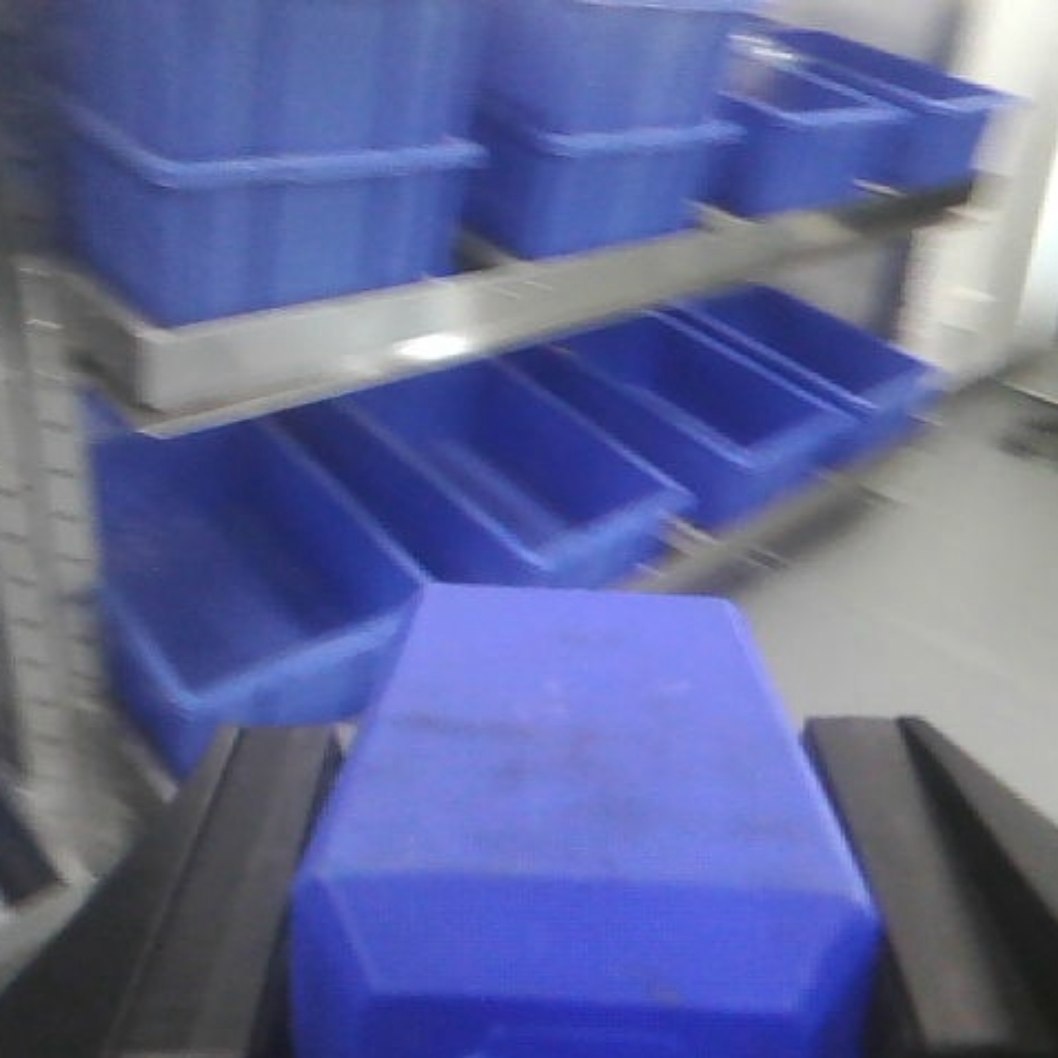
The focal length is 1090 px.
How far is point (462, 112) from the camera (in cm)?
104.0
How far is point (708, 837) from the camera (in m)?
0.09
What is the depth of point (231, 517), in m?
1.54
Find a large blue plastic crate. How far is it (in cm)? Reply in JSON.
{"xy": [256, 593], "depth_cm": 145.7}
